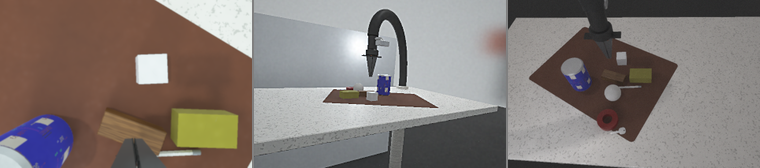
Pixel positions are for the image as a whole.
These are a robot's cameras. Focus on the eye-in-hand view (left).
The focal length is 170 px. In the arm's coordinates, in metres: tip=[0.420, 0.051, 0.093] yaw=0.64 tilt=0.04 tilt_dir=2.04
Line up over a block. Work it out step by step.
Block: pixel (131, 128)
Spot straight below the gripper: (128, 113)
Offset right in the picture ≈ 0.003 m
Offset up in the picture ≈ -0.013 m
Picture right, in the arm's axes = (cos(yaw), sin(yaw)) = (cos(0.64), sin(0.64)) = (0.802, 0.597)
Picture up, in the arm's axes = (-sin(yaw), cos(yaw)) = (-0.597, 0.802)
Move = offset right · picture right + offset up · picture up = 0.003 · (0.802, 0.597) + (-0.013) · (-0.597, 0.802) = (0.010, -0.009) m
New position = tip + move = (0.420, 0.051) + (0.010, -0.009) = (0.430, 0.042) m
Distance to move = √(0.010² + (-0.009)²) = 0.013 m
Lined up before moving (within 0.02 m)? 0.013 < 0.02, so yes
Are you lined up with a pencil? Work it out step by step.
Pencil: pixel (180, 153)
Spot straight below the gripper: (128, 113)
Offset right in the picture ≈ 0.075 m
Offset up in the picture ≈ -0.056 m
Picture right, in the arm's axes = (cos(yaw), sin(yaw)) = (cos(0.64), sin(0.64)) = (0.802, 0.597)
Picture up, in the arm's axes = (-sin(yaw), cos(yaw)) = (-0.597, 0.802)
Move = offset right · picture right + offset up · picture up = 0.075 · (0.802, 0.597) + (-0.056) · (-0.597, 0.802) = (0.094, 0.000) m
New position = tip + move = (0.420, 0.051) + (0.094, 0.000) = (0.514, 0.051) m
Distance to move = √(0.094² + 0.000²) = 0.094 m
Lined up (within 0.02 m)? 0.094 ≥ 0.02, so no
